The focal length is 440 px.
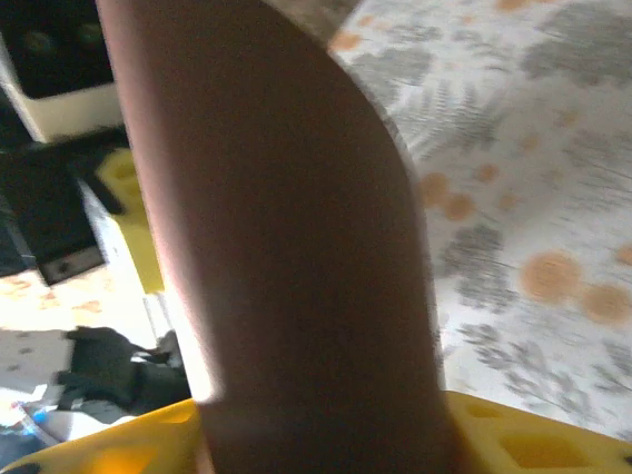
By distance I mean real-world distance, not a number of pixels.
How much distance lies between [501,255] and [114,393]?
392 millimetres

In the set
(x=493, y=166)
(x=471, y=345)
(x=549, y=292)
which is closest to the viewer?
(x=549, y=292)

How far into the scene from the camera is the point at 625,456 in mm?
62

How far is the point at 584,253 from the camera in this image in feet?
1.009

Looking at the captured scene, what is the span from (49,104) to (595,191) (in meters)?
0.350

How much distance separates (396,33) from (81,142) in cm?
50.8

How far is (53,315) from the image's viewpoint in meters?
0.750

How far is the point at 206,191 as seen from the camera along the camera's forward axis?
0.065 metres

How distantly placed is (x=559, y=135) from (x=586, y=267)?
0.407ft

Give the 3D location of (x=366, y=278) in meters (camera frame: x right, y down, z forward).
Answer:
(0.008, 0.007, 0.068)

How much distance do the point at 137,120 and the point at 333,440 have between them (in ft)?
0.195

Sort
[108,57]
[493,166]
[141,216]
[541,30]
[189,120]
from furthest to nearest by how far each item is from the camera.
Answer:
[541,30], [493,166], [108,57], [141,216], [189,120]

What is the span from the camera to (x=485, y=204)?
1.242 ft

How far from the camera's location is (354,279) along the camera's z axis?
0.220 feet

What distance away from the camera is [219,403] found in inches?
2.83

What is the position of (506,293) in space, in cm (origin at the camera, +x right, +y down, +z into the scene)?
(14.8, 4.4, 33.2)

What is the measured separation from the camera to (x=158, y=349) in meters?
0.598

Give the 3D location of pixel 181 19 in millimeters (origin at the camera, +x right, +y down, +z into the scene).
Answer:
(-19, -31, 63)

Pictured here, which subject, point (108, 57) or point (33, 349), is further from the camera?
point (33, 349)

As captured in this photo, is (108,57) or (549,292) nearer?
(108,57)

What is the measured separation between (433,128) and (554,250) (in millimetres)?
196

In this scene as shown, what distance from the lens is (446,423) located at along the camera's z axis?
0.253 ft

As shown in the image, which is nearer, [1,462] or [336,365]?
[336,365]
